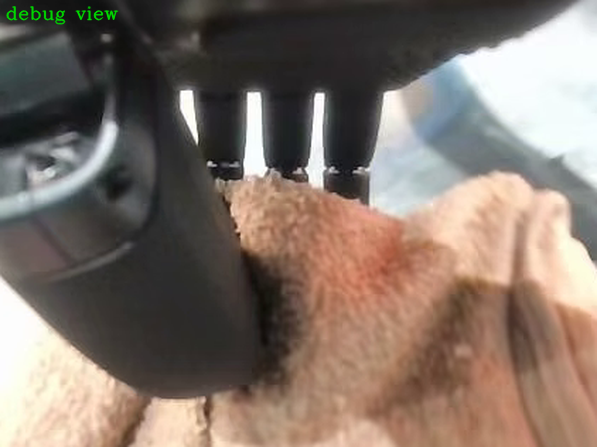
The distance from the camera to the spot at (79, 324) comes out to 0.058 m.
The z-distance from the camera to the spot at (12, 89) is 0.046 m.
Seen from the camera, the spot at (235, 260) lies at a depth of 0.072 m.
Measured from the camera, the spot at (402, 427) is 0.082 m away.
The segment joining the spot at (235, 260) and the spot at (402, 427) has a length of 0.043 m.
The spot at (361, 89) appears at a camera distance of 0.079 m.
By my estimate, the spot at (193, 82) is 0.069 m from the camera.
